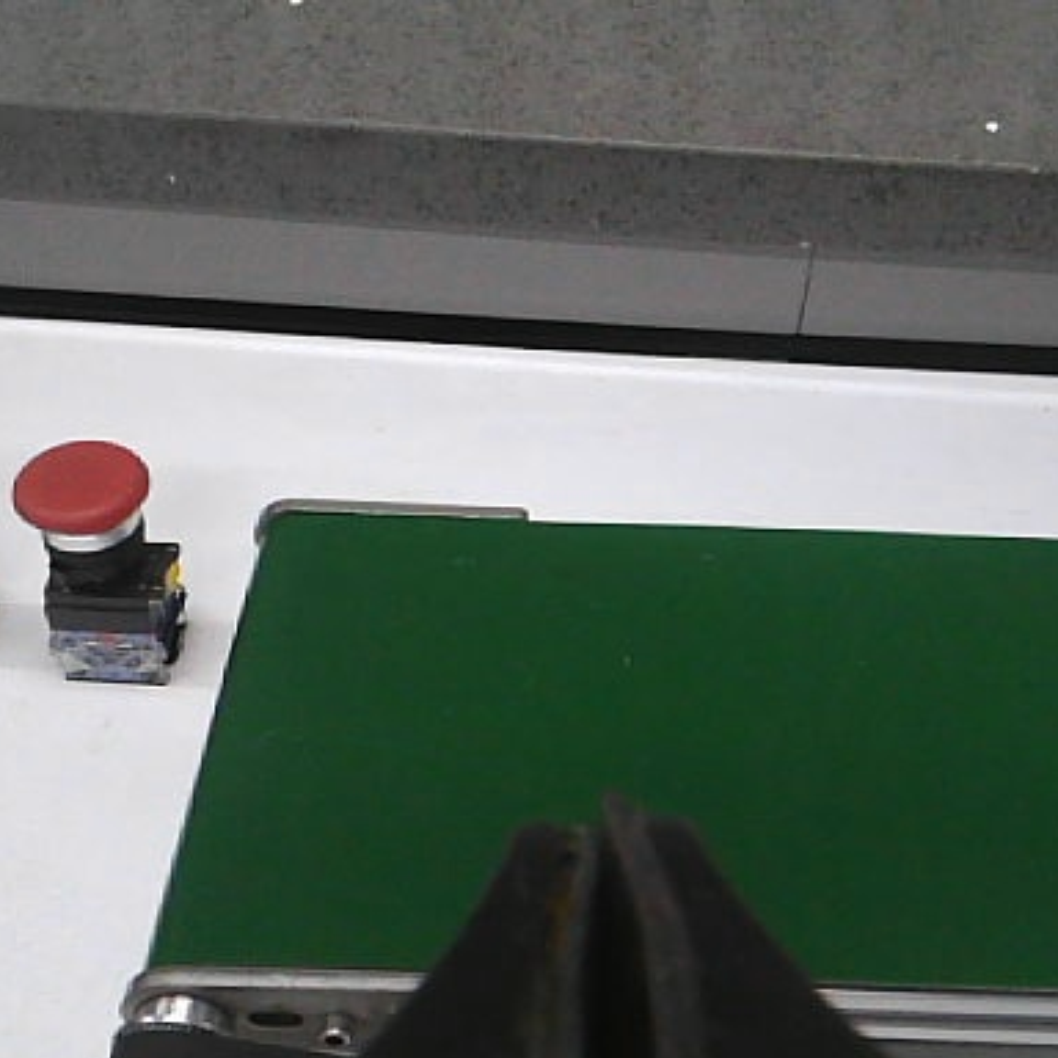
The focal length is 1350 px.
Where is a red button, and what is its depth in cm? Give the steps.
Pixel: (78, 489)
Opposite edges: (15, 487), (147, 487)
Apparent span = 147 - 15 = 132 px
Real span: about 3.7 cm
Depth = focal length * real span / apparent span = 1350 * 3.7 / 132 = 37.8 cm
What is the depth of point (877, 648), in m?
0.374
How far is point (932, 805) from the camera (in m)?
0.337
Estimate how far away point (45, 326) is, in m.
0.580
